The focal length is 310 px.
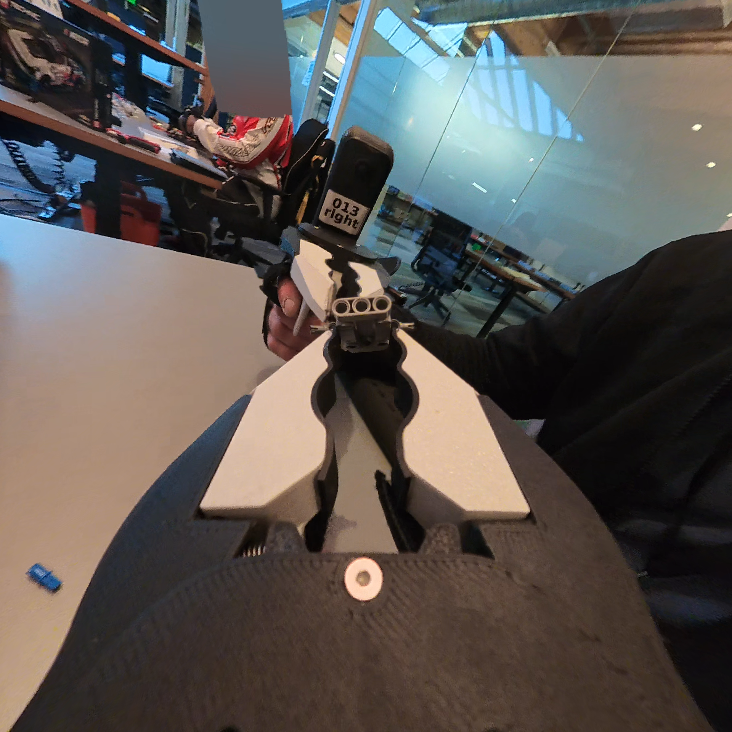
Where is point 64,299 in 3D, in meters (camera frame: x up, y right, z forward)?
(0.066, -0.301, 0.306)

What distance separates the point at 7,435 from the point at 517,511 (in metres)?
0.289

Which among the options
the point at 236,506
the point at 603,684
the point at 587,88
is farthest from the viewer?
the point at 587,88

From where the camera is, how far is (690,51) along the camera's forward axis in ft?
6.229

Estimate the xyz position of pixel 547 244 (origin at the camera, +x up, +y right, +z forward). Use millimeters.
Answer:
(684, 1026, 1735)

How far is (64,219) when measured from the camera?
182.6 centimetres

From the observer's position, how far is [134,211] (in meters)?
1.561

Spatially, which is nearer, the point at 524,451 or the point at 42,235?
the point at 524,451

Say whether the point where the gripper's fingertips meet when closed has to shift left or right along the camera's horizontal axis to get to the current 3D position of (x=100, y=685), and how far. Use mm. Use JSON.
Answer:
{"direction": "left", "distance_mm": 34}

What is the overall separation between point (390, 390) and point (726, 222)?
1.665m

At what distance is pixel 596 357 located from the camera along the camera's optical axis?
310mm

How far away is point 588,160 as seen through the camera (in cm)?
157.6

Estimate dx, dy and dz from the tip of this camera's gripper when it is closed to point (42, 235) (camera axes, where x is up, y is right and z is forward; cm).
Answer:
(14.5, -39.6, 22.5)

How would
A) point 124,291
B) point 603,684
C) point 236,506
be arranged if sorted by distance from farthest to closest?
point 124,291, point 236,506, point 603,684

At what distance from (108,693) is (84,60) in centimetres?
167.1

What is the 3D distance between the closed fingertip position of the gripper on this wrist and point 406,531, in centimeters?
18.1

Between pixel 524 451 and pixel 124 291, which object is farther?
pixel 124 291

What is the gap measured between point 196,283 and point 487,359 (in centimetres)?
41.8

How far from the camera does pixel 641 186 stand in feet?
4.624

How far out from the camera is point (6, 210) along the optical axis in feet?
5.369

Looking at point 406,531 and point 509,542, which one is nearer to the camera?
point 509,542

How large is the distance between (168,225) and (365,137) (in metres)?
2.572

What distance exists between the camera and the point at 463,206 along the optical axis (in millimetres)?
2194

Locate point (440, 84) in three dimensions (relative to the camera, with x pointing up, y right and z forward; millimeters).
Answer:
(2184, 581, 2383)

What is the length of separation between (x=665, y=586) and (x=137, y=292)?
0.571 meters

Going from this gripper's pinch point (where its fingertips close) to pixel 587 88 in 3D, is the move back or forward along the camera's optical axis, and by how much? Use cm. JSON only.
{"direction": "forward", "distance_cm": 143.9}

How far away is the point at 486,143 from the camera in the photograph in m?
2.050
